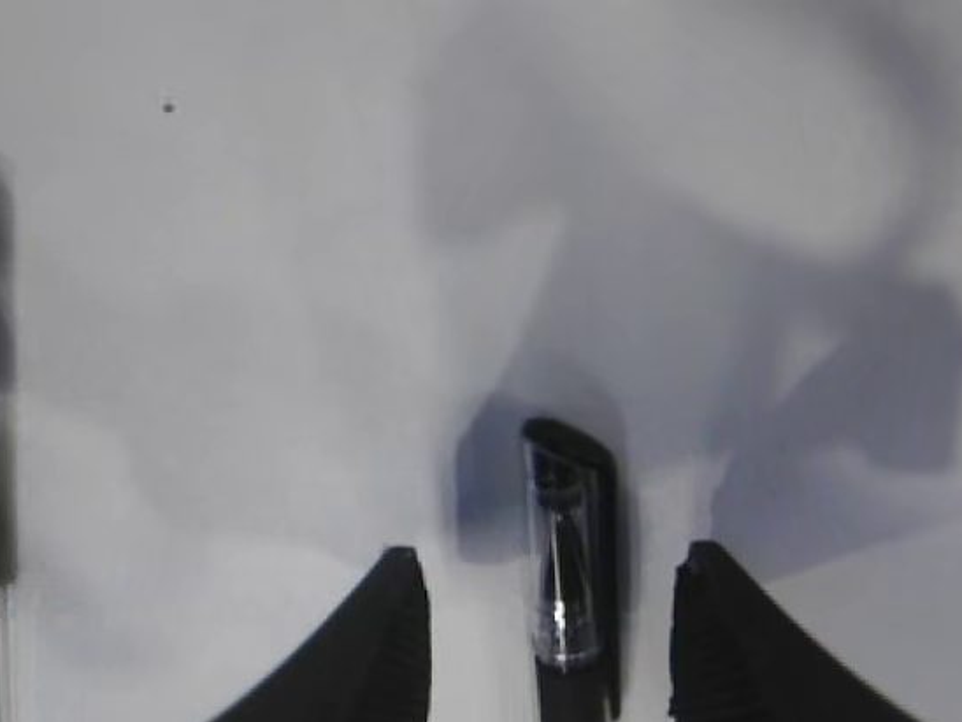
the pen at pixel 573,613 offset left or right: Right by 0.004 metres.
